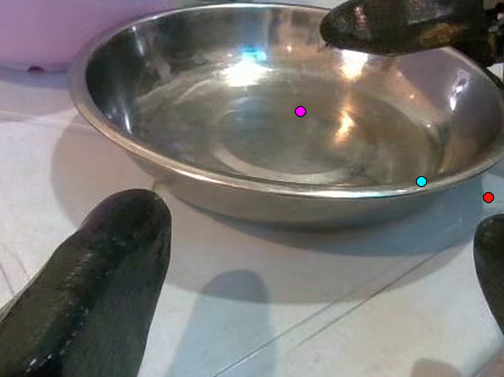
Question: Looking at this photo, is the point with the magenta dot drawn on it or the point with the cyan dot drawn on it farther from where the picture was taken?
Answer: point with the magenta dot drawn on it

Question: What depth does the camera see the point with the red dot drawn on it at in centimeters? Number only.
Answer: 17.6

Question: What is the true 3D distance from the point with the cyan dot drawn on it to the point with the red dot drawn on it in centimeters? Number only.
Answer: 6.3

